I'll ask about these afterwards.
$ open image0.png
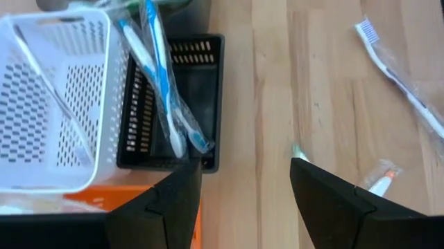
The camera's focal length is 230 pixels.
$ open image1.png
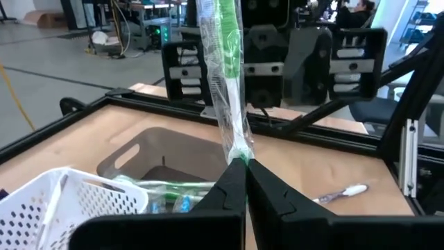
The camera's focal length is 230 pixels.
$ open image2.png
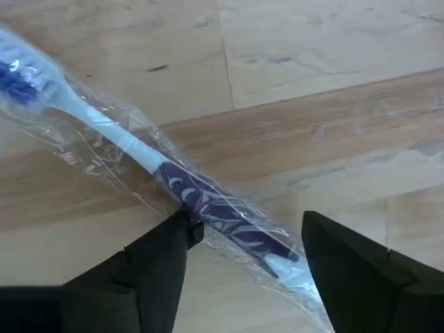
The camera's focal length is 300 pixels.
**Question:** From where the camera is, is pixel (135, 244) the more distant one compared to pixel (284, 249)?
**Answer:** no

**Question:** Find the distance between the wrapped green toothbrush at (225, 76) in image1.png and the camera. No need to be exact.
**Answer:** 11 cm

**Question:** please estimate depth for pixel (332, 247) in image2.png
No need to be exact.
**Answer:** 8 cm

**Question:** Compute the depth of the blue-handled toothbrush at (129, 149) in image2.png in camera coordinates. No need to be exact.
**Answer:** 8 cm

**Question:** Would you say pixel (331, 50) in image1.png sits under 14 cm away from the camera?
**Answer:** no

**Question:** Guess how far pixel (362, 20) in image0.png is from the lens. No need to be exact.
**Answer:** 29 cm

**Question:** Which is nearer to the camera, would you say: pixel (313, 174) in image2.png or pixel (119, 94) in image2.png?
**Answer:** pixel (119, 94) in image2.png

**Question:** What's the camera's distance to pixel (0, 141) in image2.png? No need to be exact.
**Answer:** 8 cm

